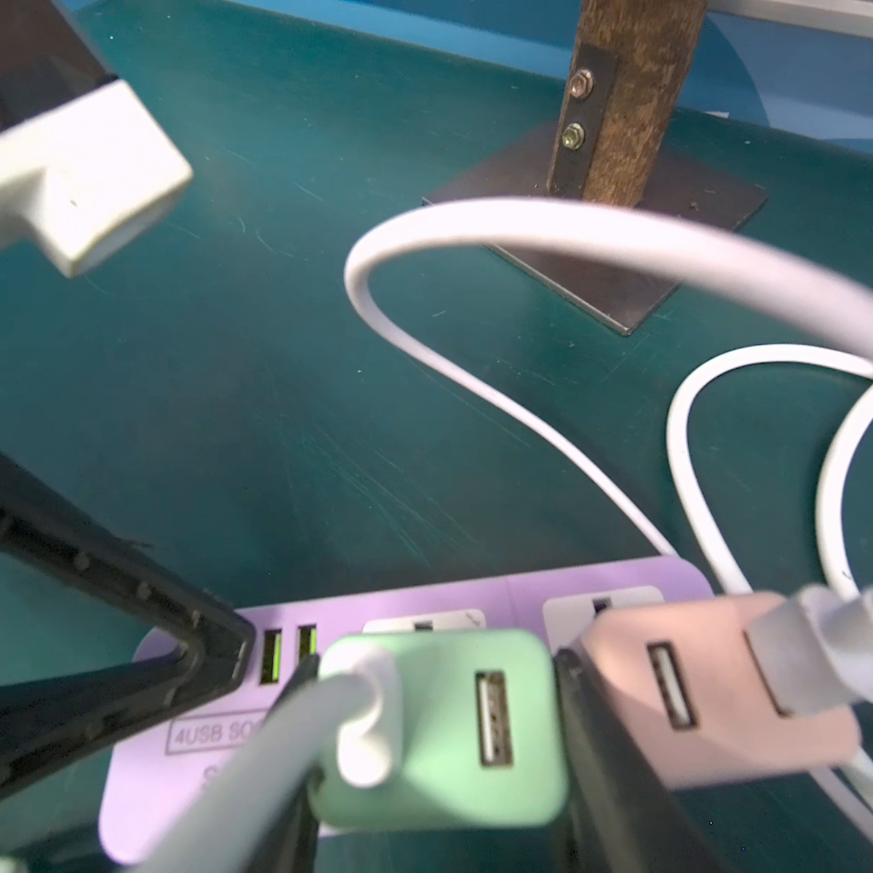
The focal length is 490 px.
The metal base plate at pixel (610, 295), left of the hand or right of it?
right
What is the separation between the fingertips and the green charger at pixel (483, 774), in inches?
0.9 in
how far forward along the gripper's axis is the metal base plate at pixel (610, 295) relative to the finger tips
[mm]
180 mm
